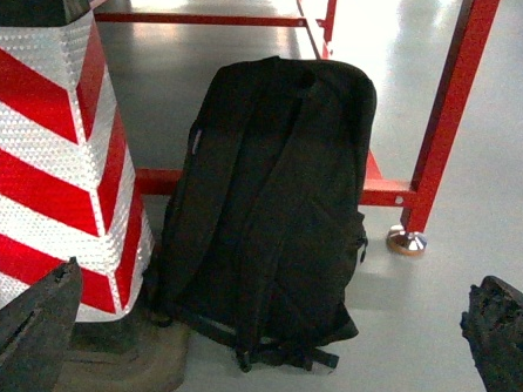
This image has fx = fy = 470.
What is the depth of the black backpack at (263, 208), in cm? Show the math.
Actual span ≈ 47.3 cm
Edge pixels: (246, 370), (279, 57)
Span in pixels = √((279 − 246)² + (370 − 57)²) = 315 px
Depth = focal length × actual span ÷ span in pixels = 470 × 47.3 ÷ 315 = 70.6 cm
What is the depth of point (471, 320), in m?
0.097
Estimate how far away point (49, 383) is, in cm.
8.8
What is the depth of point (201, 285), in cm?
74.2
